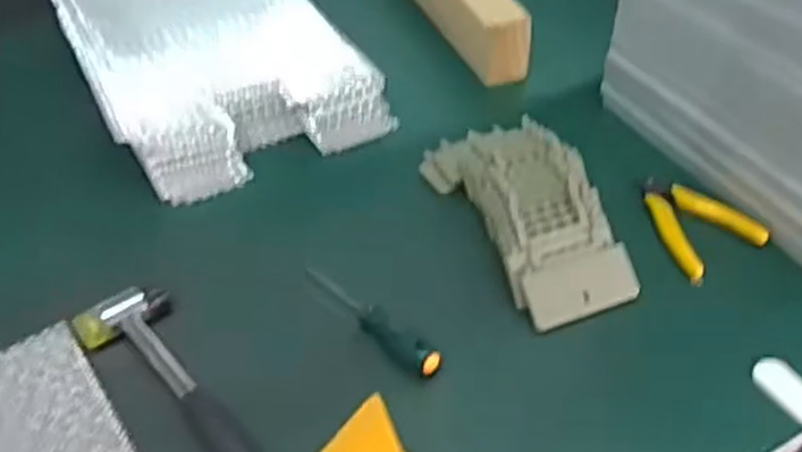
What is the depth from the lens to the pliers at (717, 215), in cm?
67.9
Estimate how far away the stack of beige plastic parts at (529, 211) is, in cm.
66.3
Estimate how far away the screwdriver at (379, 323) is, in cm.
58.8
